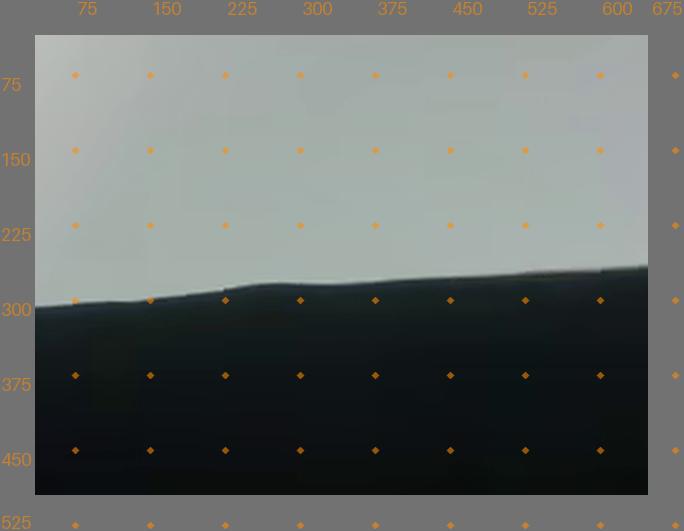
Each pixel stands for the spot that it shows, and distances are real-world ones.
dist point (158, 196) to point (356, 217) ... 9.5 cm
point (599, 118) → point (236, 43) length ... 21.1 cm
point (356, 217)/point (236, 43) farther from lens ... point (236, 43)
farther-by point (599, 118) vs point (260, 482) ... 13.7 cm
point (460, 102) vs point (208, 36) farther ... point (208, 36)
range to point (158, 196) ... 58.6 cm
